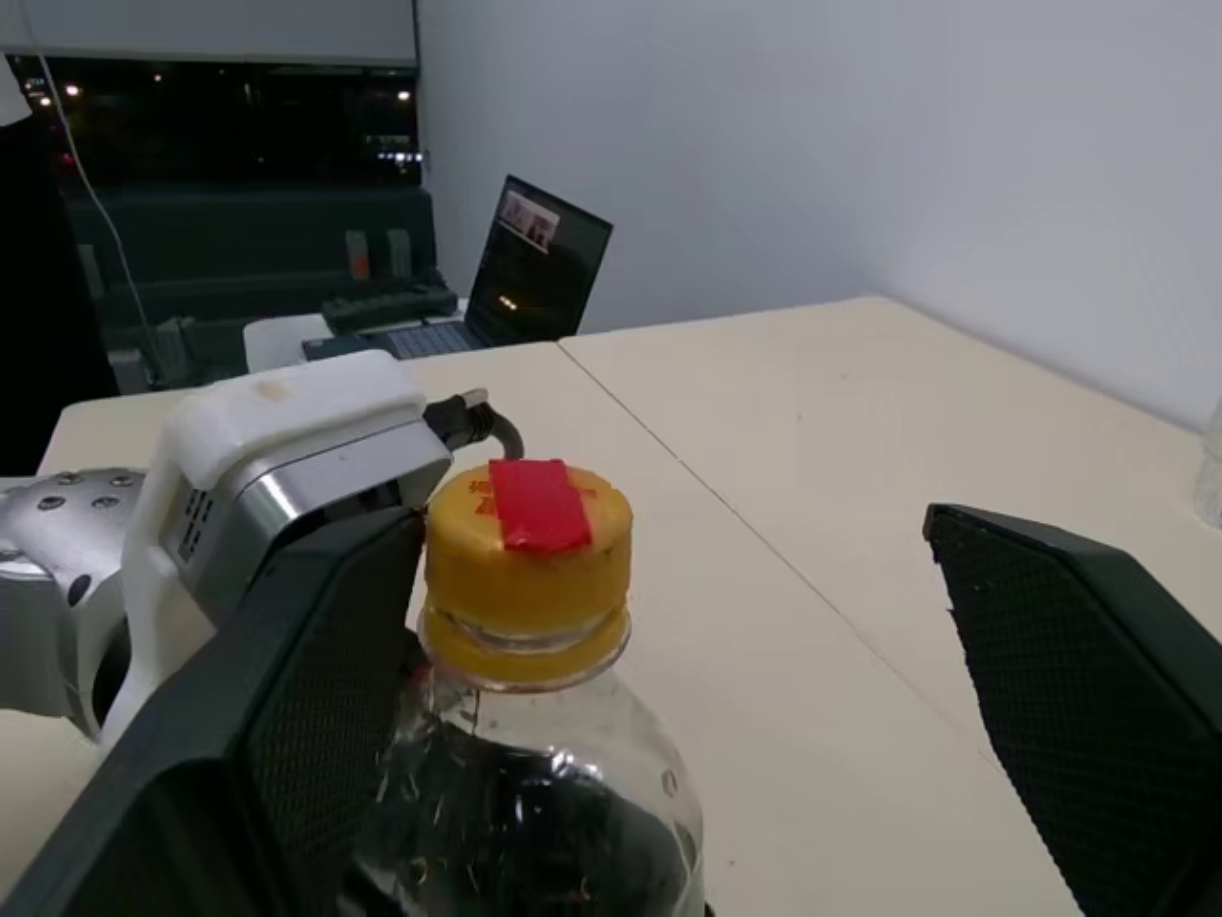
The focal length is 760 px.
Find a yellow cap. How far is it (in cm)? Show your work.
Pixel: (516, 619)
Edge pixels: (427, 576), (628, 580)
Size in the image = √((628 - 427)² + (580 - 576)²) = 201 px
Real size ≈ 2.5 cm
Depth = focal length · real size / size in the image = 760 · 2.5 / 201 = 9.5 cm
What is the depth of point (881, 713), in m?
0.321
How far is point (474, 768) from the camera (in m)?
0.109
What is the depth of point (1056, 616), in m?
0.074
